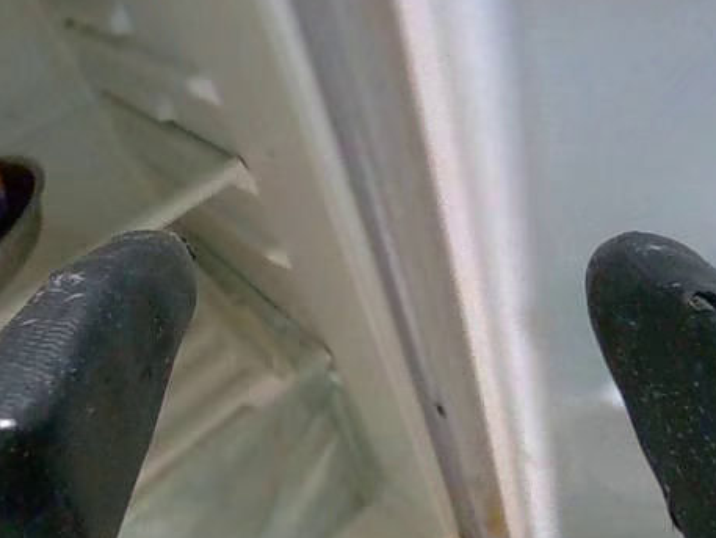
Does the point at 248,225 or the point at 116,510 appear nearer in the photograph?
the point at 116,510

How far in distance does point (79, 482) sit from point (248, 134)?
0.27m

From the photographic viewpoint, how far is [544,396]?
0.835 feet

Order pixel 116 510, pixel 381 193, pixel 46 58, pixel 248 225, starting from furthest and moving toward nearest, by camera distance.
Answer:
pixel 46 58, pixel 248 225, pixel 381 193, pixel 116 510

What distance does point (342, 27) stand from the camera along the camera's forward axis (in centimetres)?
21.8

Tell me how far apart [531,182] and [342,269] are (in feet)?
0.51

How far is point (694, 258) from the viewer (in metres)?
0.09

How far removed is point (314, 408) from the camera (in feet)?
1.72

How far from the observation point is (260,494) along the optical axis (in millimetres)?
540

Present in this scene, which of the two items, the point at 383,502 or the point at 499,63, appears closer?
the point at 499,63

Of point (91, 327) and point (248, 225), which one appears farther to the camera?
point (248, 225)

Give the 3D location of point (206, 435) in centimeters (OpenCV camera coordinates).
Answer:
(-10.8, 11.8, 45.8)

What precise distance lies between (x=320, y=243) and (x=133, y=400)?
27.4 cm

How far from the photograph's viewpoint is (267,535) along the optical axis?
0.57 m

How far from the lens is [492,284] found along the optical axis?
20.2 cm

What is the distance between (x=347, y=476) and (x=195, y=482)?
0.592ft

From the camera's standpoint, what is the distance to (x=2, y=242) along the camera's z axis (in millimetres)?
337

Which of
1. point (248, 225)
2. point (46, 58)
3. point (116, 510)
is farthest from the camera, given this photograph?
point (46, 58)

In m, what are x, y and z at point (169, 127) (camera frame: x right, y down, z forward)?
(-0.125, -0.093, 0.414)

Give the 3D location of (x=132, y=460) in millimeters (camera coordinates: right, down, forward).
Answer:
(-28, 24, 80)

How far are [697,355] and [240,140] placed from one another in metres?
0.29

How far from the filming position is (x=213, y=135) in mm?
358

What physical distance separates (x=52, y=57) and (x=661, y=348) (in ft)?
1.80
